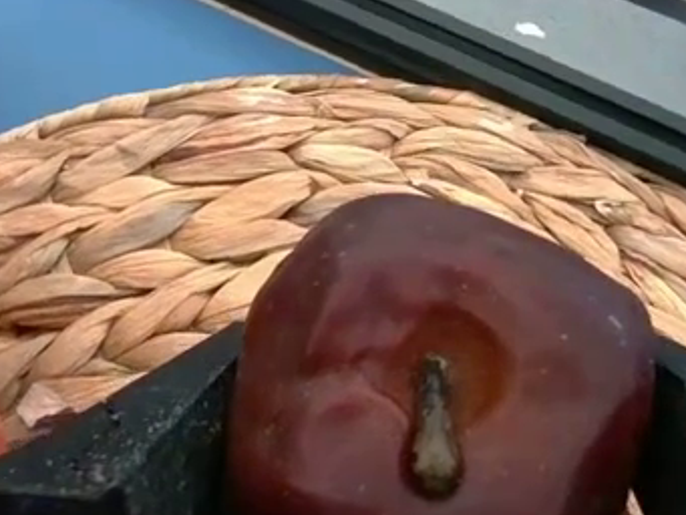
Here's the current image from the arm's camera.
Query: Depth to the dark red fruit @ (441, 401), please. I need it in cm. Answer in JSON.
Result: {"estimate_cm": 7.8}
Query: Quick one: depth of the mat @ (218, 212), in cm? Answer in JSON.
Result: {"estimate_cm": 18.1}
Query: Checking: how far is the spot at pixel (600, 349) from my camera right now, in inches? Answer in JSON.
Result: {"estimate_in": 3.2}
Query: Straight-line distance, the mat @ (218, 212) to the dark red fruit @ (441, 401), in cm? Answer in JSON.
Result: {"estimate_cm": 11.7}
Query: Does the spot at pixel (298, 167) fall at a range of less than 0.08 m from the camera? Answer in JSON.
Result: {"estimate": false}
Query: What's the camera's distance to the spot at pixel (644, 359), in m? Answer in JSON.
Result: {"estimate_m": 0.082}
